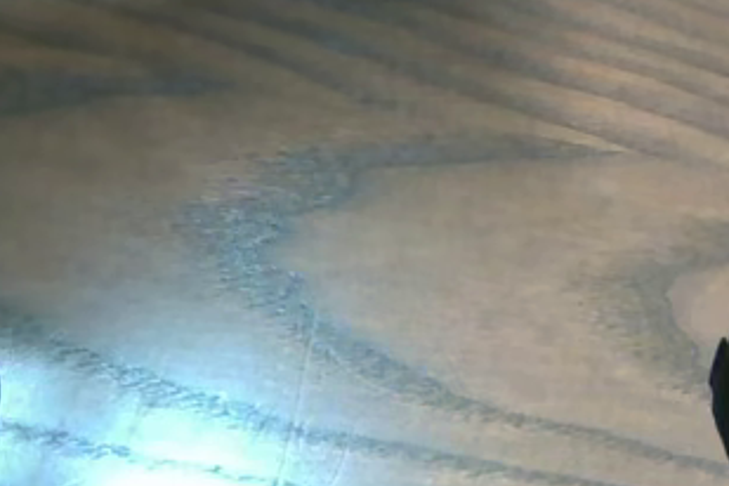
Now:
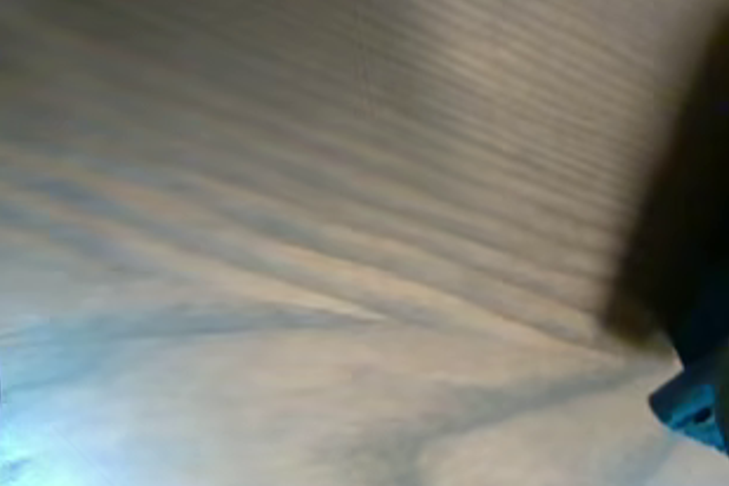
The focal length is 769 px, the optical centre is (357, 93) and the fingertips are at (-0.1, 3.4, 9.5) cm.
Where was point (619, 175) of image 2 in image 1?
out of view
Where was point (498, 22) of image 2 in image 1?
out of view
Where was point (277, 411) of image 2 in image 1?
[527, 239]
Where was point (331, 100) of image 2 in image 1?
out of view
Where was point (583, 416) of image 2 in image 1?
out of view
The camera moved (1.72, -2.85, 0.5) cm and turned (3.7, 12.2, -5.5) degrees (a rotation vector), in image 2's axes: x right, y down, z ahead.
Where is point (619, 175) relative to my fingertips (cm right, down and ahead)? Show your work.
In image 1: out of view, so can't triangulate
Depth by eye ≈ 25.9 cm
Right of the camera = (x - centre x) × depth / focal length = (619 - 357) × 25.9 / 769 = 8.8 cm
Down from the camera = (y - centre y) × depth / focal length = (175 - 93) × 25.9 / 769 = 2.8 cm
From the fingertips = (right, down, depth) - fingertips = (8.8, 2.8, 25.9) - (-0.1, 3.4, 9.5) = (8.9, -0.6, 16.4) cm
Between the fingers? no
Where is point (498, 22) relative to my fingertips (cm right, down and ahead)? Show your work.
In image 1: out of view, so can't triangulate
Depth by eye ≈ 23.5 cm
Right of the camera = (x - centre x) × depth / focal length = (498 - 357) × 23.5 / 769 = 4.3 cm
Down from the camera = (y - centre y) × depth / focal length = (22 - 93) × 23.5 / 769 = -2.2 cm
From the fingertips = (right, down, depth) - fingertips = (4.3, -2.2, 23.5) - (-0.1, 3.4, 9.5) = (4.4, -5.6, 14.0) cm
Between the fingers? no
